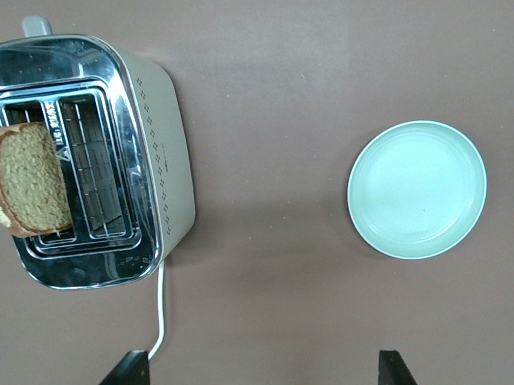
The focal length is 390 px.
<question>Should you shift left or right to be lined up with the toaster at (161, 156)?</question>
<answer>left</answer>
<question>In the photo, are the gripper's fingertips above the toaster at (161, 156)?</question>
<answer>no</answer>
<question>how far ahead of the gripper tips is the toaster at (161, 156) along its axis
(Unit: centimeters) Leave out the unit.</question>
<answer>26.7</answer>
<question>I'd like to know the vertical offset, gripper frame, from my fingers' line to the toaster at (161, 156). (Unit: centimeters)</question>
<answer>9.9 up</answer>
